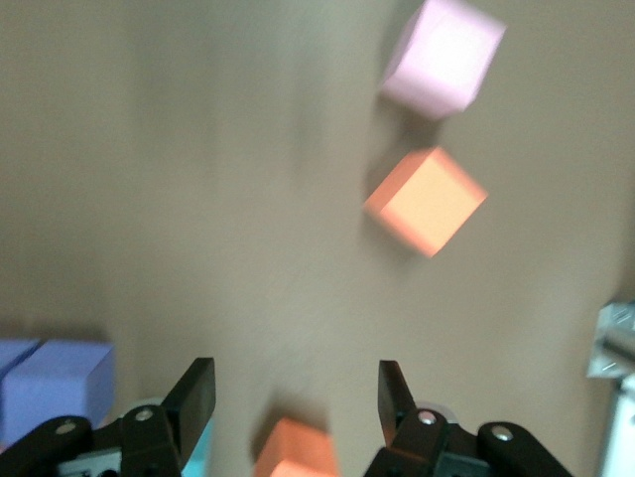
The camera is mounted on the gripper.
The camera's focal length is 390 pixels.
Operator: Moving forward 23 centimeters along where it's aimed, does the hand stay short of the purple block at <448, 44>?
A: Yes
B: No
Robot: B
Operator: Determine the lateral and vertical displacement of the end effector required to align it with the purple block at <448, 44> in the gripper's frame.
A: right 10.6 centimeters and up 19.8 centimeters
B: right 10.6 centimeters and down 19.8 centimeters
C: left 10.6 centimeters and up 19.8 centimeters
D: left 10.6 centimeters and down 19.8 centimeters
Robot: A
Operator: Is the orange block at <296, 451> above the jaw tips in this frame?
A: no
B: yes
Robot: A
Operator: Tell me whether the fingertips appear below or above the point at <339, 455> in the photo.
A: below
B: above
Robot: B
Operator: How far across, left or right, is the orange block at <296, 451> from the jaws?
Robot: left 1.2 centimeters
